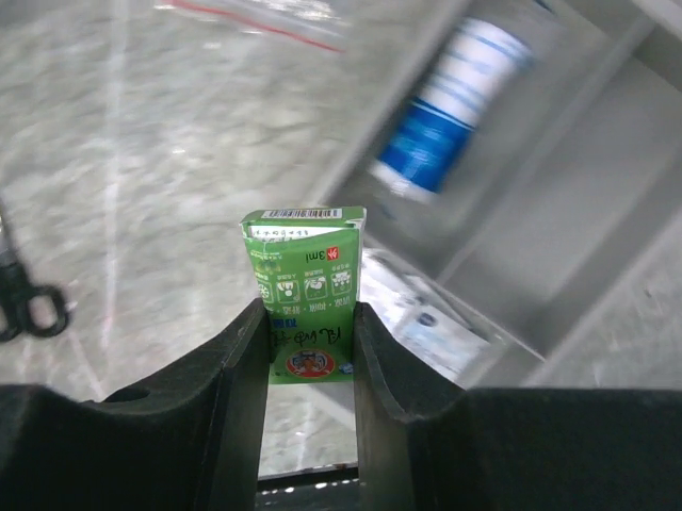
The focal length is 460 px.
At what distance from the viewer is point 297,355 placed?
0.142 m

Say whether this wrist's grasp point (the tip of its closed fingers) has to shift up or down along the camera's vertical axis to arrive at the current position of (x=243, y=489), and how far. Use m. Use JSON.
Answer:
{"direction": "down", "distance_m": 0.026}

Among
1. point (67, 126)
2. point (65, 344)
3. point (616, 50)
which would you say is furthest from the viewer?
point (65, 344)

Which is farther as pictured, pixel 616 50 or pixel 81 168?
pixel 81 168

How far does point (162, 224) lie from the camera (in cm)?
25.4

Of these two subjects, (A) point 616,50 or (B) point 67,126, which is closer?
(A) point 616,50

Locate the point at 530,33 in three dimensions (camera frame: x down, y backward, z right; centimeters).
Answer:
(-10.6, -22.1, 9.0)

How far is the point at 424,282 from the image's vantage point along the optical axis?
247 mm

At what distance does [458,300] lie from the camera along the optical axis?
0.820 ft

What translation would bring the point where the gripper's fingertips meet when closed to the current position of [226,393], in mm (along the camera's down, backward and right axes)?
(5, 73, -10)

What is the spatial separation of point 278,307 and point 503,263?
0.515ft

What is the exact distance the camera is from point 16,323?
27.0cm

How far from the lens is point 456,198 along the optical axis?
241 millimetres

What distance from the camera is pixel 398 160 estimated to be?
21.1 cm

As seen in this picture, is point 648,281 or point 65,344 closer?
point 648,281

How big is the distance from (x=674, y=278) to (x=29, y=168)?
0.354 m

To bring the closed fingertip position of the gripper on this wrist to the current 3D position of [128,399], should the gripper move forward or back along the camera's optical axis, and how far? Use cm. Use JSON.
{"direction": "back", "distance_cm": 7.9}

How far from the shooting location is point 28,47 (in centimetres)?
23.3

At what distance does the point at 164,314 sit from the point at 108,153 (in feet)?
0.311

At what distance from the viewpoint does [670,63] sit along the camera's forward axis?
20.9cm

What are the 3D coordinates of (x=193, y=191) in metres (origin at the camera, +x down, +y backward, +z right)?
(-0.035, -0.248, -0.080)

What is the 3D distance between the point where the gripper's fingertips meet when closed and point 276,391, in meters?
0.145

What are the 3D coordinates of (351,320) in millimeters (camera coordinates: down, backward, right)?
(19, -138, 3)

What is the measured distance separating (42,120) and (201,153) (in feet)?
0.292

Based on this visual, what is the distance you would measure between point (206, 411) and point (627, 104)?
24.6 cm

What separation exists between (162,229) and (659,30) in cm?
25.1

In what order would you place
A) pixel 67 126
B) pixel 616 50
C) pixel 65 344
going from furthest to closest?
pixel 65 344 → pixel 67 126 → pixel 616 50
